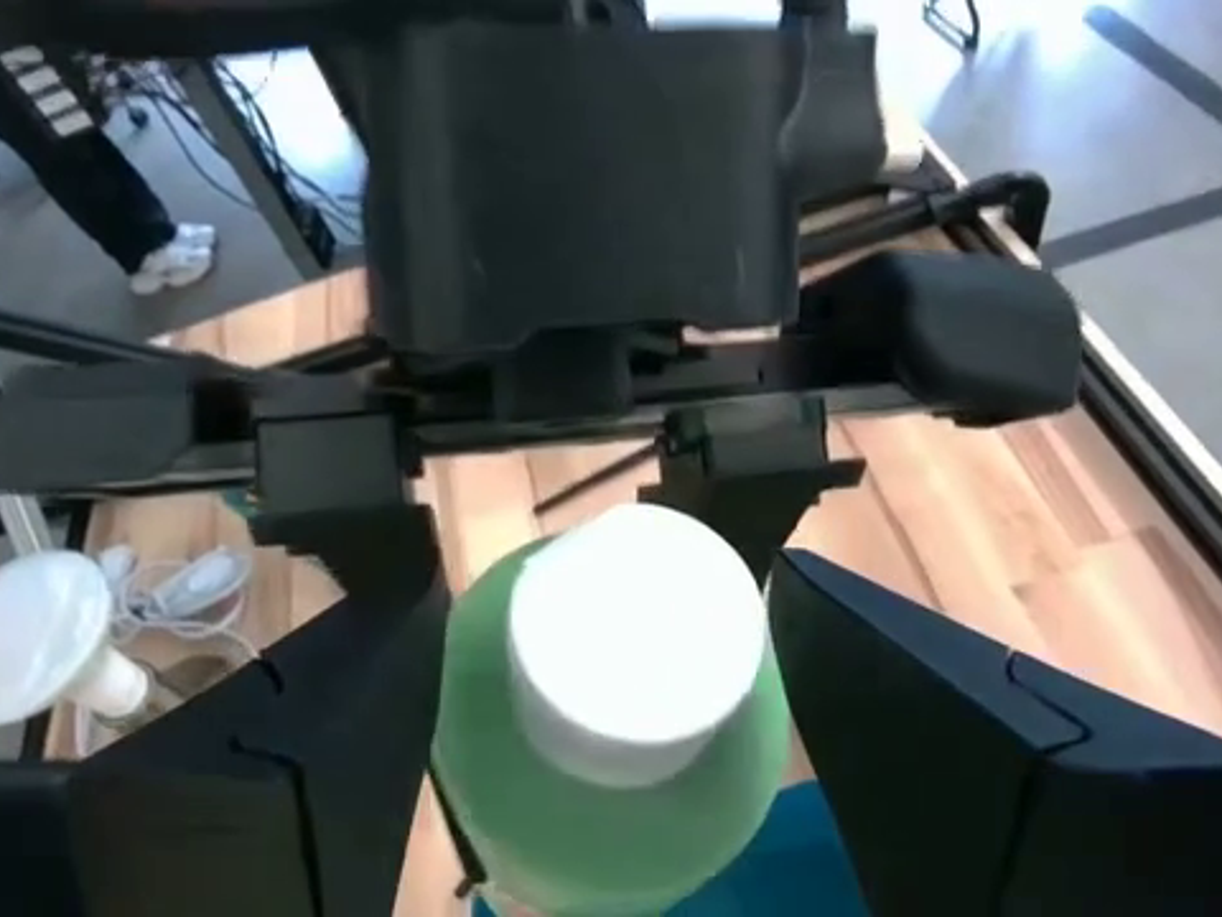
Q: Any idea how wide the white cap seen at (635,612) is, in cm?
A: 3.0 cm
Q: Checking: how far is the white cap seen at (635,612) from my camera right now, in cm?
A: 8.6 cm
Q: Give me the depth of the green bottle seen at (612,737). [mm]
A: 81 mm
